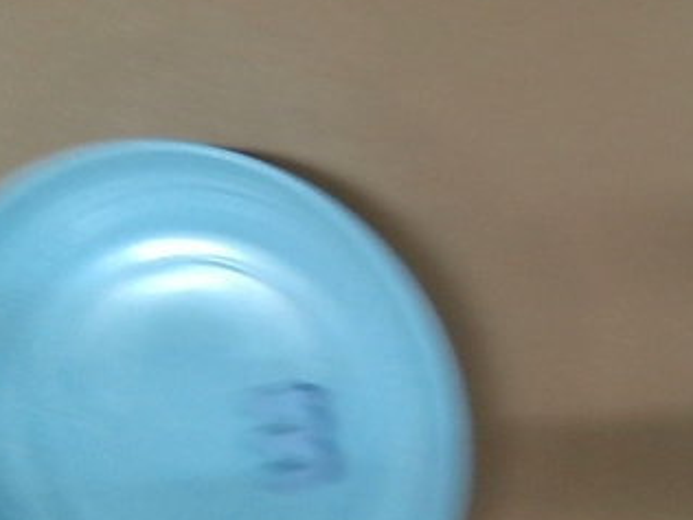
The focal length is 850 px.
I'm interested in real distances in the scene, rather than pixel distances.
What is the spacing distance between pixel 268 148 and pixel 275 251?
0.04 metres

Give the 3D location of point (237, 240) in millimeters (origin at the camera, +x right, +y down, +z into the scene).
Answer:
(-36, -6, 298)

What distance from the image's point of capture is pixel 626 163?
10.72 inches

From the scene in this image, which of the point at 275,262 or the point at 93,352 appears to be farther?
the point at 93,352

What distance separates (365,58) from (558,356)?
0.12 meters

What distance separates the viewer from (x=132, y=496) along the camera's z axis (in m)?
0.32

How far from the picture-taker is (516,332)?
285mm

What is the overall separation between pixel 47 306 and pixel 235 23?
0.396 feet

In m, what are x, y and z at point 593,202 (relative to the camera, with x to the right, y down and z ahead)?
(0.082, -0.019, 0.276)

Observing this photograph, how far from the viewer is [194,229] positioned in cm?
30.1

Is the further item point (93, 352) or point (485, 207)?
point (93, 352)

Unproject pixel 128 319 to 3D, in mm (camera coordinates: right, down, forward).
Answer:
(-77, 21, 311)

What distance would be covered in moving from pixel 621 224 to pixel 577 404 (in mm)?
63

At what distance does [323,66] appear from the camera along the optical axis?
29.3 centimetres

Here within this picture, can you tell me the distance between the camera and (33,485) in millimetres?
326

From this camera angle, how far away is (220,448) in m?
0.31

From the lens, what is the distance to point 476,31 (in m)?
0.28

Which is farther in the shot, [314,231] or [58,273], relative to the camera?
[58,273]

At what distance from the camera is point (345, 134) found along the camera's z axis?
0.961ft

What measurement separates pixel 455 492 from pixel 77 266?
6.07 inches

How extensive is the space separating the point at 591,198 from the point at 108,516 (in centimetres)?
20.9
